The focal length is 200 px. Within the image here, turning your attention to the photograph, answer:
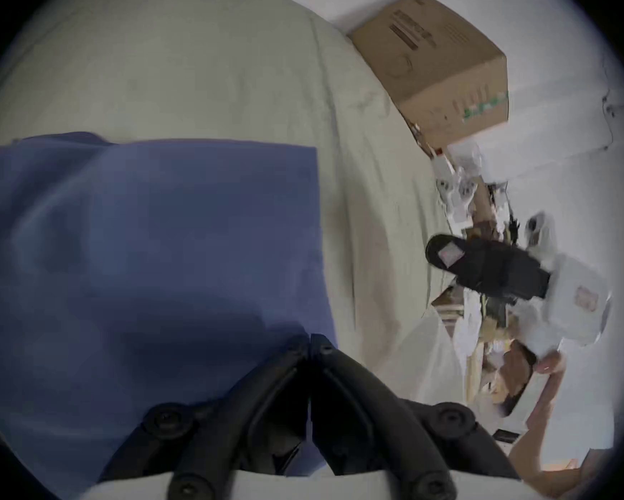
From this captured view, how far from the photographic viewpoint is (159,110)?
0.091 meters

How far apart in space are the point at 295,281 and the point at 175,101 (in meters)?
0.161

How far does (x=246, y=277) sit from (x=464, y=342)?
2.832 ft

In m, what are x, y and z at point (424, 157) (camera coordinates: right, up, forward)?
(0.380, 0.314, 0.578)

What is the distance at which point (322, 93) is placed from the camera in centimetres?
23.1

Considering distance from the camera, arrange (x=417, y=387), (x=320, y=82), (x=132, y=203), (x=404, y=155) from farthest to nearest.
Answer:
(x=404, y=155), (x=320, y=82), (x=417, y=387), (x=132, y=203)

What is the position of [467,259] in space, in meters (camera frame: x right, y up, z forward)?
(0.138, -0.008, 0.146)

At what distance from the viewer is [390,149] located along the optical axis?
0.340 m

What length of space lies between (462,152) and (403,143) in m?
1.021

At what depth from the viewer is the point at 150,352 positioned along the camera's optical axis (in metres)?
0.070

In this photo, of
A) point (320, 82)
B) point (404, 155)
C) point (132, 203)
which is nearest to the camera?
point (132, 203)

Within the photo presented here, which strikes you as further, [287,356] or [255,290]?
[255,290]

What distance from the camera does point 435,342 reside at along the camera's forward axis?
27.2cm

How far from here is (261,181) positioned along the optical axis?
0.443ft

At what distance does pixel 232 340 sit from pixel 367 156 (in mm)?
268

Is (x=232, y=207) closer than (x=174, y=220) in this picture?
No

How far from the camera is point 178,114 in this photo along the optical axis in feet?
0.332

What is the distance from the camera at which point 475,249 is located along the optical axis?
14.2cm

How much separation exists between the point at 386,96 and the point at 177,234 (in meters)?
0.715

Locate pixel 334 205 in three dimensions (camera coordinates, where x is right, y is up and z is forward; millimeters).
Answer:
(20, 40, 183)

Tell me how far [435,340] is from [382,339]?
0.508 feet

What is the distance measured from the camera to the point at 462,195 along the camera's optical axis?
1.969 feet

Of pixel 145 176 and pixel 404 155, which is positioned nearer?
pixel 145 176
